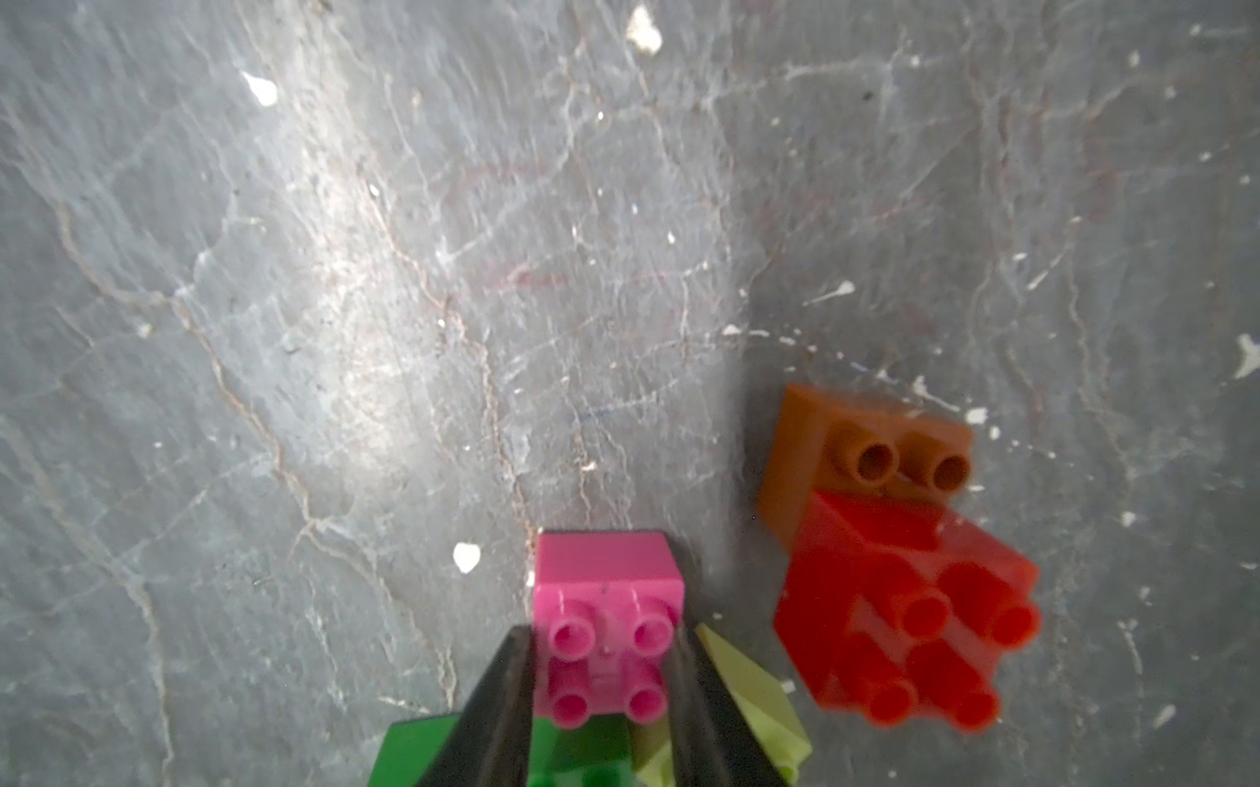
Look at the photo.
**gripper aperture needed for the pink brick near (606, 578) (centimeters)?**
2.9 cm

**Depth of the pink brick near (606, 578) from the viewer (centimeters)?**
9.2 cm

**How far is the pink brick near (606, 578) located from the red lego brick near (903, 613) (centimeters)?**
5.3 cm

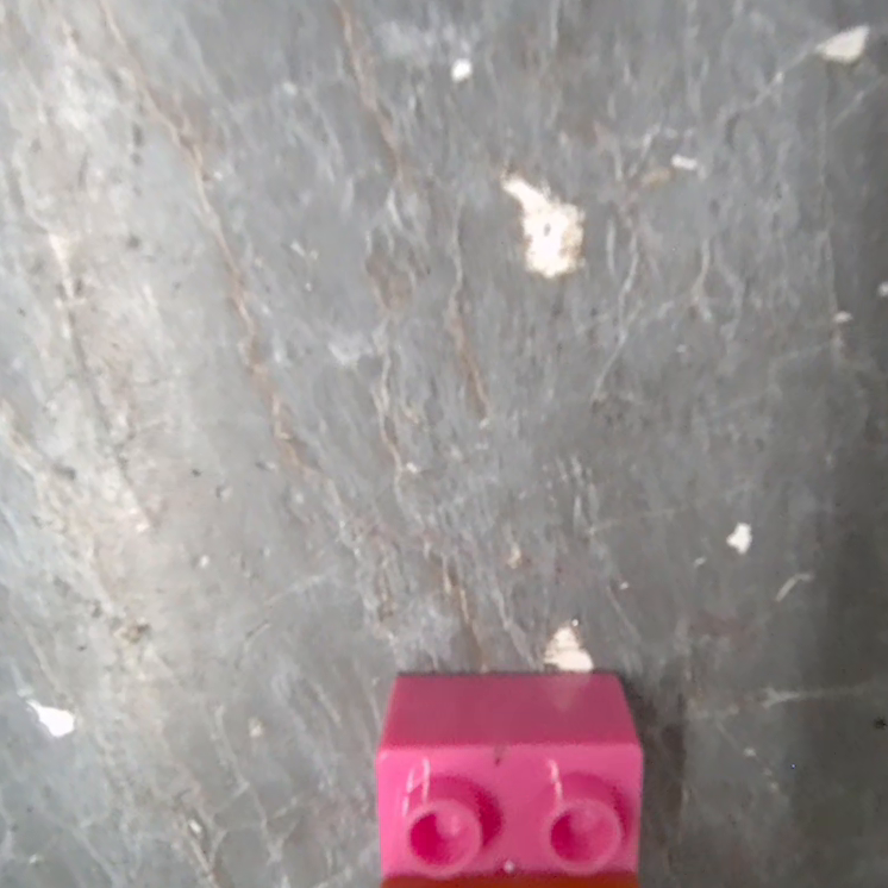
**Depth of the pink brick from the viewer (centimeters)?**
9.4 cm

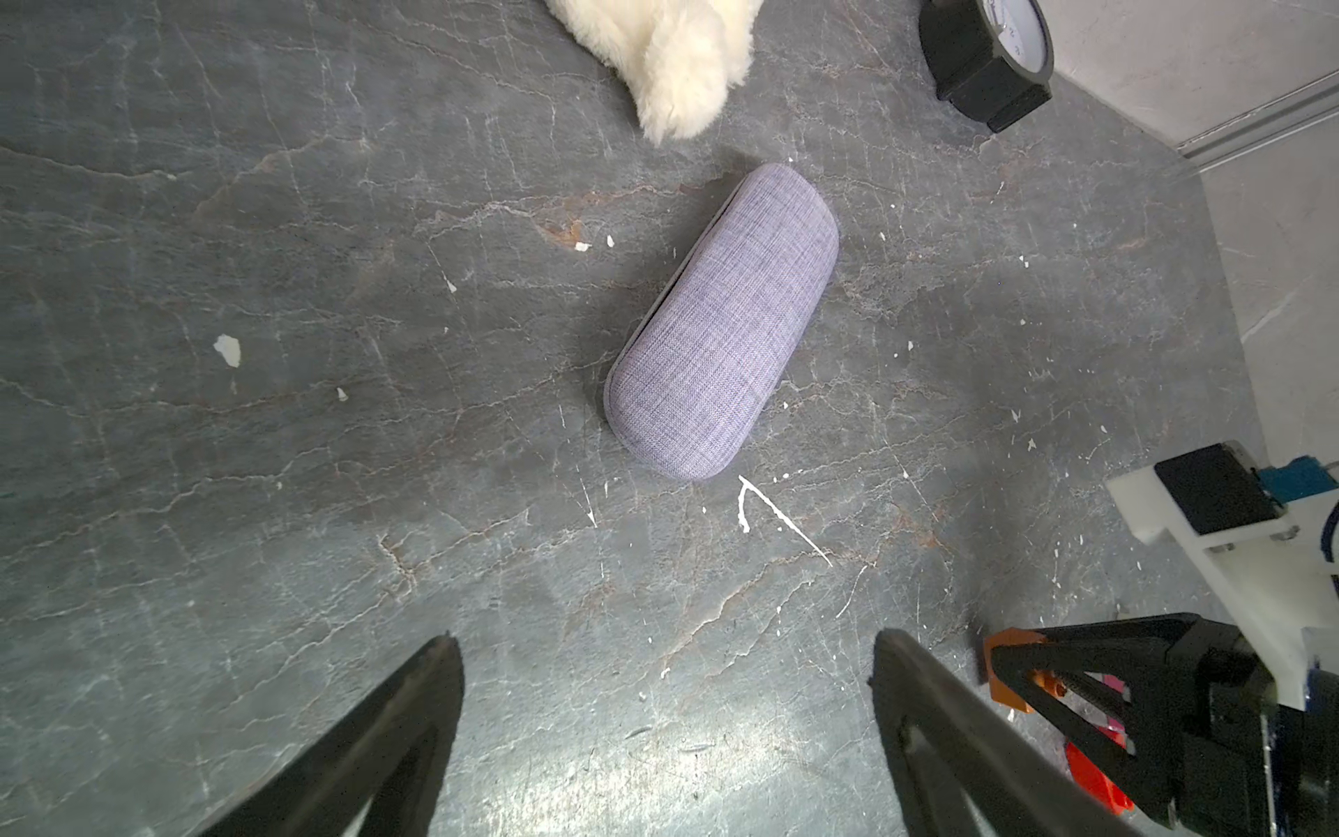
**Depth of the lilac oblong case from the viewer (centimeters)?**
18.5 cm

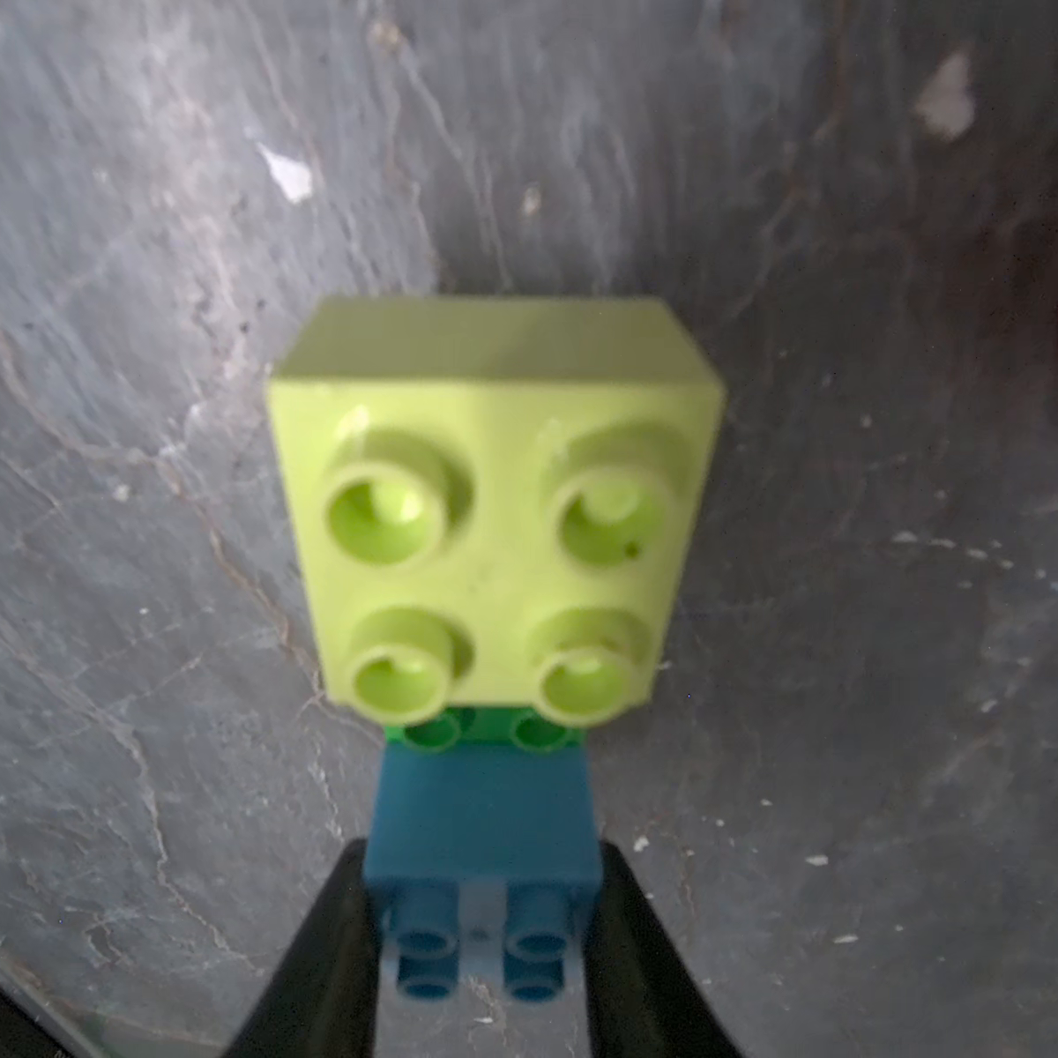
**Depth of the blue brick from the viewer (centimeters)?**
8.1 cm

